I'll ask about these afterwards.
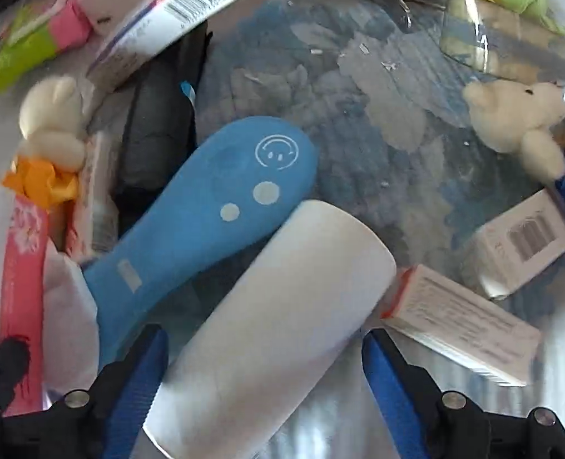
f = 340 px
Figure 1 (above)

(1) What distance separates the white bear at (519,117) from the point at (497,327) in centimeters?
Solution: 10.0cm
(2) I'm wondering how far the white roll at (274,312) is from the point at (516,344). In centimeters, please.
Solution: 10.6cm
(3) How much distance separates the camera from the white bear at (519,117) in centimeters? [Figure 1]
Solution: 13.3cm
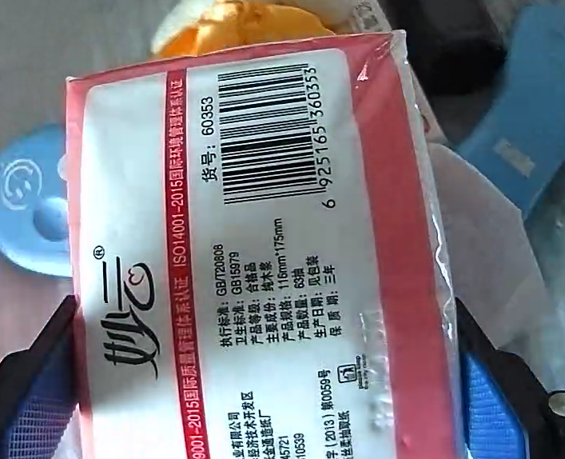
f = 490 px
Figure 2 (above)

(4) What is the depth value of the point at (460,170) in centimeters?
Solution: 13.6cm
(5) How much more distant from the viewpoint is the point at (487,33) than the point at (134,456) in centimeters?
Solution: 6.2cm
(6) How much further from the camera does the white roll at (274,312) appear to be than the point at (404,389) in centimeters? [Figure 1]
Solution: 2.7cm
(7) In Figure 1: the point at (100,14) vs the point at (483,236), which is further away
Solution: The point at (100,14)
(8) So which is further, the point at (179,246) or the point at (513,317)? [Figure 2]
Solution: The point at (513,317)
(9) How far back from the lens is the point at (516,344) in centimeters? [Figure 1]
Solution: 11.5cm
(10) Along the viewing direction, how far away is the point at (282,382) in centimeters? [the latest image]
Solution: 8.9cm
